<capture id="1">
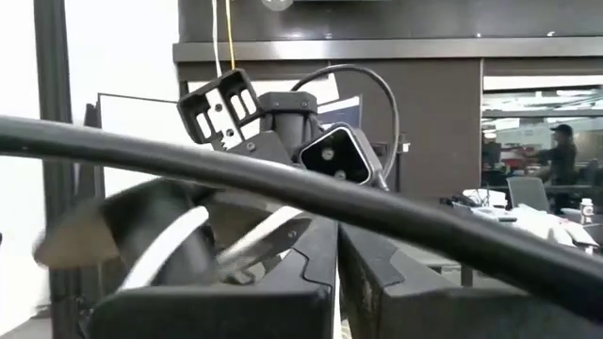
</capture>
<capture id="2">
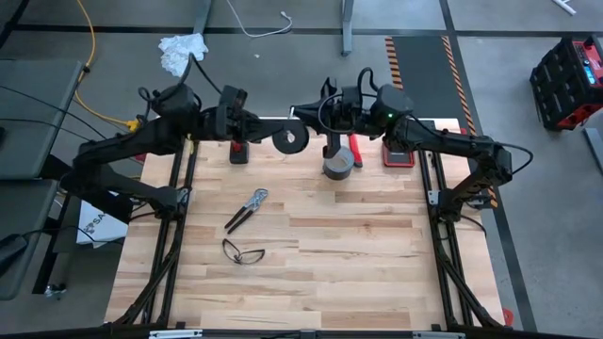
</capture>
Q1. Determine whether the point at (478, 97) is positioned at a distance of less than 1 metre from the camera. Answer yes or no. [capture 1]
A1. no

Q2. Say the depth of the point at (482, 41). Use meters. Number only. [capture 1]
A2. 3.0

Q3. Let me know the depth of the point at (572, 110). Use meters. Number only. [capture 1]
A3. 3.1

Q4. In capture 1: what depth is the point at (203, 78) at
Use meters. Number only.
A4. 3.2

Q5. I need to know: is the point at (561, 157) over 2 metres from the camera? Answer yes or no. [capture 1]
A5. yes

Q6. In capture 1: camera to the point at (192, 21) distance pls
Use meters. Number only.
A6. 3.1

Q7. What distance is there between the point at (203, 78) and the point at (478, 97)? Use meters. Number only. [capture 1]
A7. 2.8

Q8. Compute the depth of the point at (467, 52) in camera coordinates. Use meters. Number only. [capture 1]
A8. 3.0

